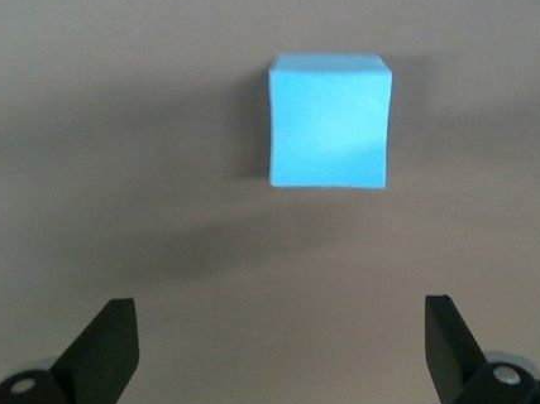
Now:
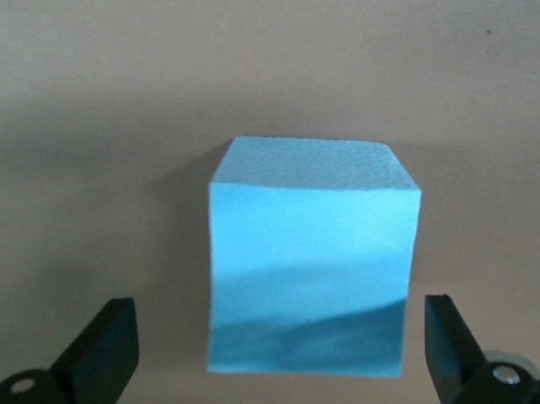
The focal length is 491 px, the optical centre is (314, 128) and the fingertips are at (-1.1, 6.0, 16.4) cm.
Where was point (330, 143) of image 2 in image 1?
[340, 54]
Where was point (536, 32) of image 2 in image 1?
out of view
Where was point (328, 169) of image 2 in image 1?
[337, 64]
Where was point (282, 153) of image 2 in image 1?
[309, 59]
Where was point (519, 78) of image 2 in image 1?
[468, 8]
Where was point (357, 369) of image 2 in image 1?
[357, 179]
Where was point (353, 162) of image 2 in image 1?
[354, 61]
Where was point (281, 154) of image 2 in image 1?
[309, 59]
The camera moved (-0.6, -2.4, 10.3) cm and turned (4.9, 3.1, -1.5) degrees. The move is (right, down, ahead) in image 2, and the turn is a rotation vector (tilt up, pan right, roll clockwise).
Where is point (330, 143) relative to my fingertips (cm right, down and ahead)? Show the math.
Match in image 1: (340, 54)
Lens distortion: small
With the camera's turn undone = (340, 54) rotated by (-4.9, -3.1, 1.5) degrees = (315, 97)
Shift in y = 97 − 143 = -46 px
Pixels from centre = 97 − 128 = -31 px
Depth = (focal length × move down − pixels from centre × move ahead) / shift = (491 × (-2.4) − (-31) × 10.3) / (-46) = (-1178.4 − (-319.3)) / (-46) = -859.1 / (-46) = 18.7 cm
Right of the camera = (x − centre x) × depth / focal length = (330 − 314) × 18.7 / 491 = 0.6 cm
Down from the camera = (y − centre y) × depth / focal length = (143 − 128) × 18.7 / 491 = 0.6 cm
From the fingertips = (right, down, depth) − fingertips = (0.6, 0.6, 18.7) − (-1.1, 6.0, 16.4) = (1.7, -5.4, 2.3) cm
Is that point where the fingertips would close? no
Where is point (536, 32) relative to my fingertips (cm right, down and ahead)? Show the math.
Match in image 1: out of view, so can't triangulate
Estimated depth ≈ 18.8 cm
Right of the camera = (x − centre x) × depth / focal length = (536 − 314) × 18.8 / 491 = 8.5 cm
Down from the camera = (y − centre y) × depth / focal length = (32 − 128) × 18.8 / 491 = -3.7 cm
From the fingertips = (right, down, depth) − fingertips = (8.5, -3.7, 18.8) − (-1.1, 6.0, 16.4) = (9.6, -9.7, 2.4) cm
Is that point where the fingertips would close? no
